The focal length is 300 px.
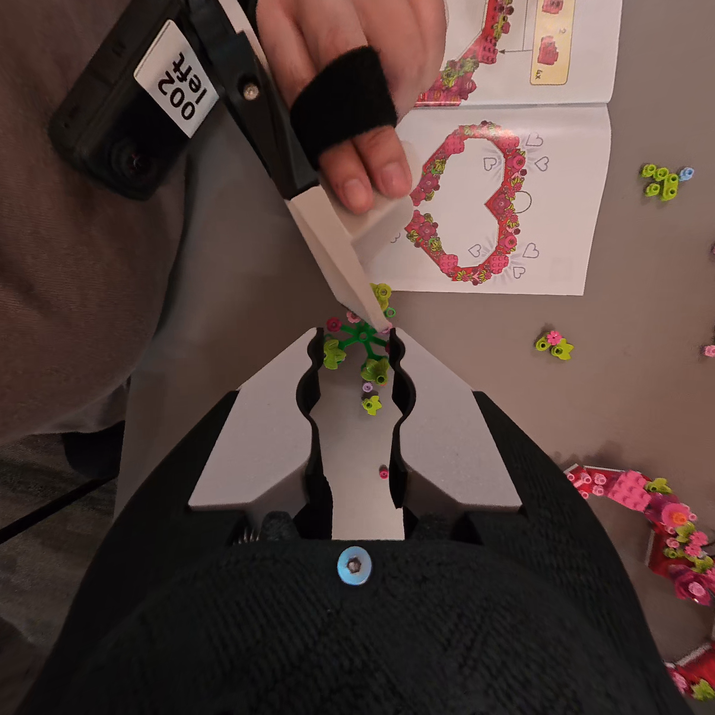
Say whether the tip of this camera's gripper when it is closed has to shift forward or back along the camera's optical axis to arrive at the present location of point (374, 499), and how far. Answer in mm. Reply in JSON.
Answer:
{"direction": "forward", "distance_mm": 89}

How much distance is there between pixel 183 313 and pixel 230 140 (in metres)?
0.14

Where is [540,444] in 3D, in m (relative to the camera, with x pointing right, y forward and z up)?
(0.138, 0.226, -0.065)

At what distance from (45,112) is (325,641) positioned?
0.23 metres

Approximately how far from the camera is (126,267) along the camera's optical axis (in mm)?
188

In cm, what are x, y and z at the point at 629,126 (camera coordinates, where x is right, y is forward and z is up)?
(17.9, 19.8, 15.2)

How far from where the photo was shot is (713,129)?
0.635 feet

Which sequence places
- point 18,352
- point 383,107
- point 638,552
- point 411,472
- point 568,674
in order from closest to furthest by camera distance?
point 568,674 < point 411,472 < point 383,107 < point 18,352 < point 638,552

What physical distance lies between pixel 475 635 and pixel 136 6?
0.24m

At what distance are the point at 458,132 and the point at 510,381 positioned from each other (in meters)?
0.18

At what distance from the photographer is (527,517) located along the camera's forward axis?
0.200ft

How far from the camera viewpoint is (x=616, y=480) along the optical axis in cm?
20.6

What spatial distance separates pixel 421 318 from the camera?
0.735 feet

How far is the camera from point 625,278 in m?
0.21

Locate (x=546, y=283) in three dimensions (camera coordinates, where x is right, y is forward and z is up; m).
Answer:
(0.134, 0.213, 0.053)

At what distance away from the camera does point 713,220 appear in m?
0.20

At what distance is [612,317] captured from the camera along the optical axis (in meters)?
0.21

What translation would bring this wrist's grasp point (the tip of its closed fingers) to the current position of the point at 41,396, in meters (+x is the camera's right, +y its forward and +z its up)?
(-0.183, 0.021, -0.036)

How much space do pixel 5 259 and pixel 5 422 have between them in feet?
0.29

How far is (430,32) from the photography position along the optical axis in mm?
132

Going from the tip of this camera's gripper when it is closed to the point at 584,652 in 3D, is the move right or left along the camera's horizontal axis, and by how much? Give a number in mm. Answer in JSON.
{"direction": "right", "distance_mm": 31}

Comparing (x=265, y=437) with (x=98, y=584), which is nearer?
(x=98, y=584)

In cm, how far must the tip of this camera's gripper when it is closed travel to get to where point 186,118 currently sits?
14.6

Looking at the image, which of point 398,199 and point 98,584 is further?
point 398,199

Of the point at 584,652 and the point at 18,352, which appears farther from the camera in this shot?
the point at 18,352

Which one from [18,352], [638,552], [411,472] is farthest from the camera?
[638,552]

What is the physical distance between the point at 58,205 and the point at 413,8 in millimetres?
190
